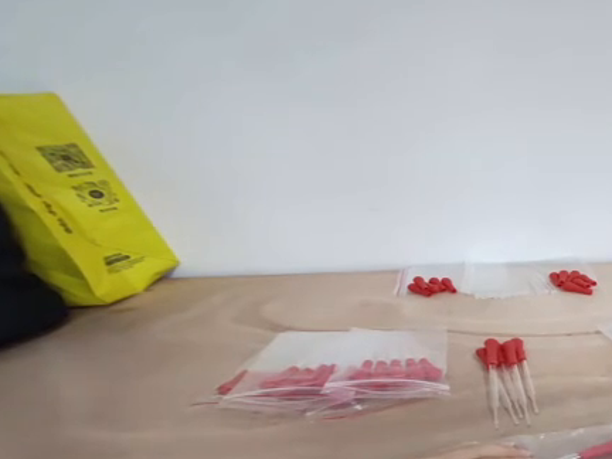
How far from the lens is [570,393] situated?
306 mm

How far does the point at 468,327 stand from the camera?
462mm

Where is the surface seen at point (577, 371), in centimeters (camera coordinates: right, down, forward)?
(21.7, 16.0, 33.0)

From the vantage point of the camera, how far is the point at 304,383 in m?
0.396

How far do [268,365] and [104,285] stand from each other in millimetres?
329

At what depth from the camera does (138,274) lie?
785 mm

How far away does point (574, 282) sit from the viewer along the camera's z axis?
49.2 cm

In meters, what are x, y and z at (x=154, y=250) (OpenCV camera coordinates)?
(-0.190, 0.047, 0.802)

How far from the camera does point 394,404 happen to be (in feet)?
1.181

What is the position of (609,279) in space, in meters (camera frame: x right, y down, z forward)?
(0.362, 0.069, 0.492)

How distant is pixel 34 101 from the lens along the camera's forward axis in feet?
2.386

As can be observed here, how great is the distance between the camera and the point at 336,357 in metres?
0.434

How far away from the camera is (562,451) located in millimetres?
248
